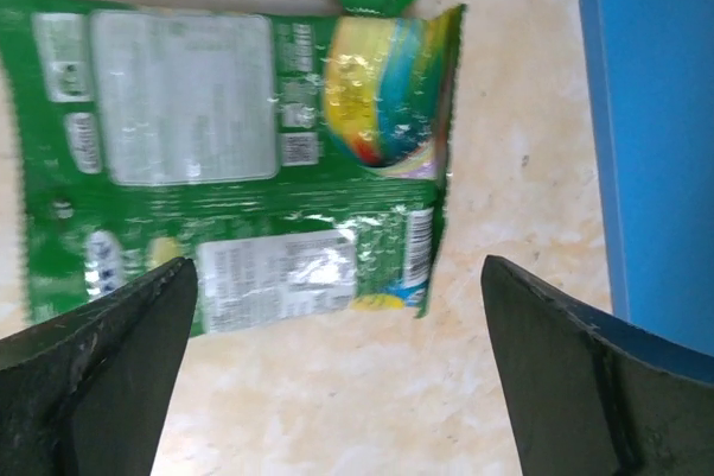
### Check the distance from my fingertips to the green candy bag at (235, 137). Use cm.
6.2

